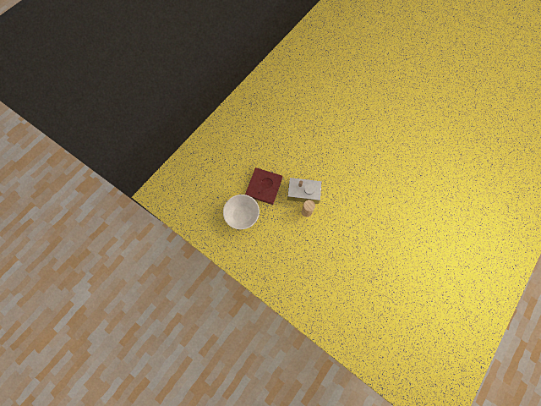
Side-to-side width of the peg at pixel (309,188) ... 3.4 cm
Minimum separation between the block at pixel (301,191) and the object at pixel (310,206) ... 1.5 cm
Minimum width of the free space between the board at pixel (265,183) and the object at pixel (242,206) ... 1.6 cm
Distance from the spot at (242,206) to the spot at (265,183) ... 11.4 cm
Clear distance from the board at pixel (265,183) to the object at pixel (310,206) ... 9.6 cm
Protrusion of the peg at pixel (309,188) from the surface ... 1.0 cm
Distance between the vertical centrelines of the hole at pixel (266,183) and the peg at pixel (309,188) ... 14.4 cm
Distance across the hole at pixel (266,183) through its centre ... 4.0 cm
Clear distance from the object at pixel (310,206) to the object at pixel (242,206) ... 14.0 cm
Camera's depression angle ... 71°
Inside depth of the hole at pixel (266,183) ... 0.9 cm
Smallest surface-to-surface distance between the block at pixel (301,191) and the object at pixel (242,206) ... 10.1 cm
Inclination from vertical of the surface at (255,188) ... 89°
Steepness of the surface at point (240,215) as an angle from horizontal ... 0°
